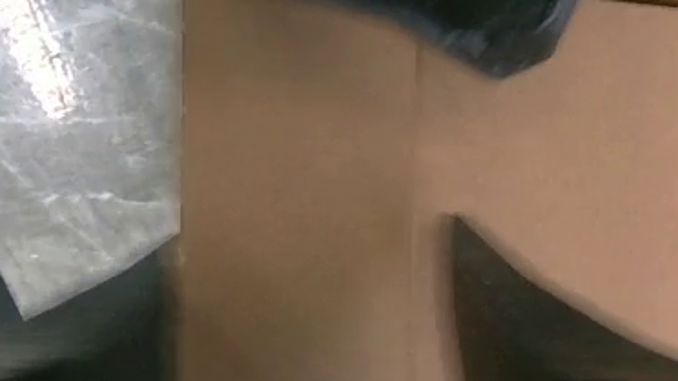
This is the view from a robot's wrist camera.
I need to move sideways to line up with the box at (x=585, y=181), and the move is 62 millimetres to the right.
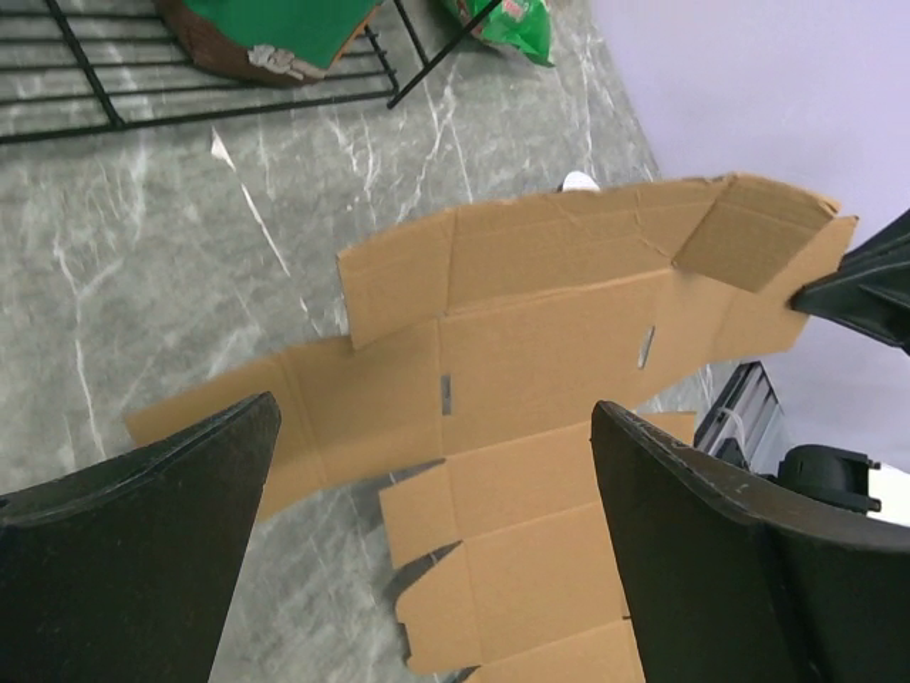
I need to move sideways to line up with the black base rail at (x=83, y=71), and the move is 192 millimetres to the left.
